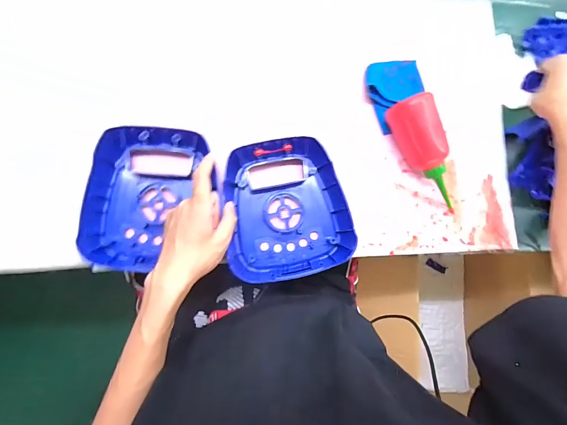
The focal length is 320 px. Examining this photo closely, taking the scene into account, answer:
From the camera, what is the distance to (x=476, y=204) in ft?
1.573

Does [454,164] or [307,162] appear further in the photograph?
[454,164]

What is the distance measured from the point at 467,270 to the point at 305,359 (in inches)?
44.60

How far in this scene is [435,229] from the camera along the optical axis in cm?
46.6

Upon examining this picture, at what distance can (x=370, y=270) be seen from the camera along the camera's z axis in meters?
0.935

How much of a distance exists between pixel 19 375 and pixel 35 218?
106.0 centimetres

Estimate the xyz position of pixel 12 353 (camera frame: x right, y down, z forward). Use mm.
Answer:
(-1185, 620, 1391)

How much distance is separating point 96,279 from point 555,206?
1.930 m

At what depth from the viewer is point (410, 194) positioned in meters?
0.473

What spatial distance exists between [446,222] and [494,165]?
12.6 centimetres

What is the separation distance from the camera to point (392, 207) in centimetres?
46.8

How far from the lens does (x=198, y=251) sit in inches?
13.92

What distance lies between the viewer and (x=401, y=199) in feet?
1.549

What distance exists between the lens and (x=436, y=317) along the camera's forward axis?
1.171 m

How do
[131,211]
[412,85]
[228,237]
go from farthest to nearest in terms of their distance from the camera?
[412,85] → [131,211] → [228,237]

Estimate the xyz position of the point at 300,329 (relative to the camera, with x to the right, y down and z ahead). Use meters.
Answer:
(0.020, 0.139, 0.379)

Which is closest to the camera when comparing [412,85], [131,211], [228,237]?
[228,237]

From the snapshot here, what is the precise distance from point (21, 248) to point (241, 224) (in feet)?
2.420

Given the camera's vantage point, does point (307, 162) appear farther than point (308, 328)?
Yes

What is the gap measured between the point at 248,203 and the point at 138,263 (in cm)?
16.1

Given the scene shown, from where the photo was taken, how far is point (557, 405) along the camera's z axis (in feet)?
0.681

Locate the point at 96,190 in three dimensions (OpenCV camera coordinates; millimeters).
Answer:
(-234, -27, 397)

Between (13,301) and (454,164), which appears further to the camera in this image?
(13,301)
